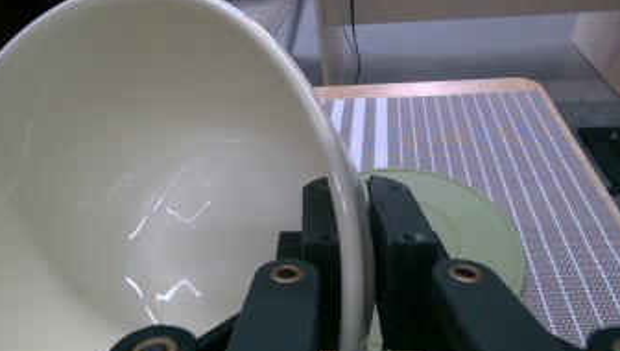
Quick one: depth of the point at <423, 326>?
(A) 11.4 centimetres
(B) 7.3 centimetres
(B) 7.3 centimetres
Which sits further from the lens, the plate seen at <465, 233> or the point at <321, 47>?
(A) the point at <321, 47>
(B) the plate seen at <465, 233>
(A) the point at <321, 47>
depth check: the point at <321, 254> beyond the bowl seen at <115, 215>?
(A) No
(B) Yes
(A) No
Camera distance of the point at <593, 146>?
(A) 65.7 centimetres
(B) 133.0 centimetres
(B) 133.0 centimetres
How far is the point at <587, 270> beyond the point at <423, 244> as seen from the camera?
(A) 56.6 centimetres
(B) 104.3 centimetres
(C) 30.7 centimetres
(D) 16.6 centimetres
(D) 16.6 centimetres
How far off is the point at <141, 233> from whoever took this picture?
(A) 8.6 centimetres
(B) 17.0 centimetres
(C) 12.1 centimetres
(B) 17.0 centimetres
